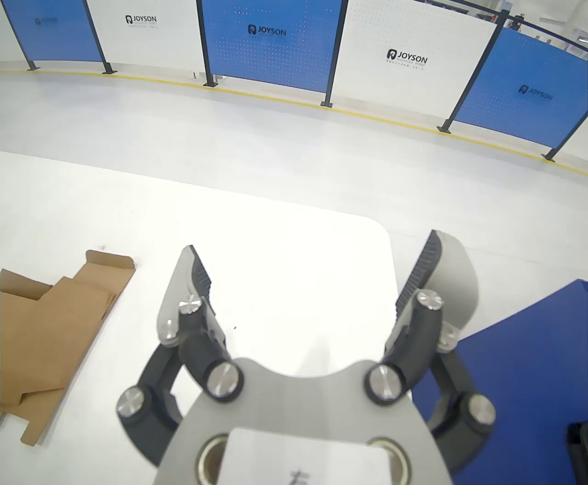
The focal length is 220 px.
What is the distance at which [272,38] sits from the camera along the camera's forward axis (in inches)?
92.91

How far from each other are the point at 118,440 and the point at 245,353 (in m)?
0.146

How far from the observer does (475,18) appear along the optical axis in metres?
1.847

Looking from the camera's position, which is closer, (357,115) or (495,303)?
(495,303)

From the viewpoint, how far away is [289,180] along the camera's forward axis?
67.52 inches

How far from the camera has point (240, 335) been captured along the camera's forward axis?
0.899ft

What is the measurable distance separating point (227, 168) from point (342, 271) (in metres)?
1.618

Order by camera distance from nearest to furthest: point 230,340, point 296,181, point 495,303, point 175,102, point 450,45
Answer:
point 230,340 < point 495,303 < point 296,181 < point 450,45 < point 175,102

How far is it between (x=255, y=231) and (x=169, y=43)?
356.7cm

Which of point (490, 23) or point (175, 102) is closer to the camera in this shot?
point (490, 23)

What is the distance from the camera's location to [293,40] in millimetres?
2345

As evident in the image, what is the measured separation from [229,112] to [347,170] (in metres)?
1.550

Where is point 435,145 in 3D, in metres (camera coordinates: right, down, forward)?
(1.467, -0.959, 2.396)

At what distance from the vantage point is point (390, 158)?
2.099m

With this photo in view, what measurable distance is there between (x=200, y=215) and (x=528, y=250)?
2121mm

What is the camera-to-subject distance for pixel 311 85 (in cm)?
264.9

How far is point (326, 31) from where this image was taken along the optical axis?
2.219m

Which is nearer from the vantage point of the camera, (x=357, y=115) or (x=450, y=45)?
(x=450, y=45)

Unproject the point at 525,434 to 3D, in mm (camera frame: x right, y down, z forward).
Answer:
(234, 212, 204)

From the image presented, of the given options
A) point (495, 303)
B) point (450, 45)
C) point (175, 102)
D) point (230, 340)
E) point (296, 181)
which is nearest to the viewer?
point (230, 340)

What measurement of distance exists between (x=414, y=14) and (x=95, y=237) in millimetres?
2988

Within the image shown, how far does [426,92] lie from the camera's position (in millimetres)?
2411

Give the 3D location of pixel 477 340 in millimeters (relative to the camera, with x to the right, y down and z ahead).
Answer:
(258, 159, 316)
